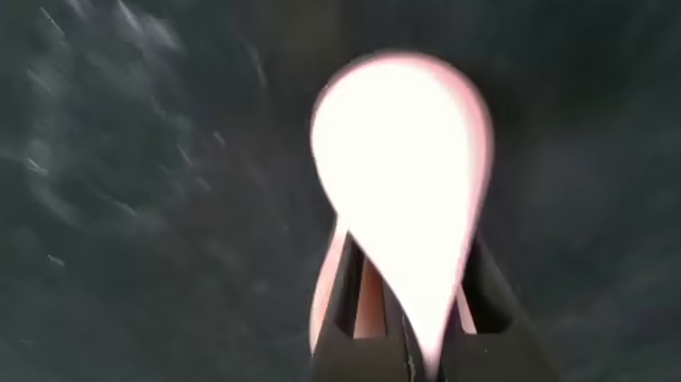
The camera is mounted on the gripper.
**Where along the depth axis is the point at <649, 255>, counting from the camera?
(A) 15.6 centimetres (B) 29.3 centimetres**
(A) 15.6 centimetres

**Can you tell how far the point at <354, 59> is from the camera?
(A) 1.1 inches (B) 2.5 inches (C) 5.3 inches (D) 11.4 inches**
(C) 5.3 inches

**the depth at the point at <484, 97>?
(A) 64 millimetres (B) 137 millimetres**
(B) 137 millimetres

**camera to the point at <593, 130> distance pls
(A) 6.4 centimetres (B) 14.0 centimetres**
(B) 14.0 centimetres

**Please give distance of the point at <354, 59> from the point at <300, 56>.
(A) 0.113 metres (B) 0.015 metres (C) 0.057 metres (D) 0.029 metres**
(B) 0.015 metres

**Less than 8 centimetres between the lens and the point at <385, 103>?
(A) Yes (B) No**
(B) No

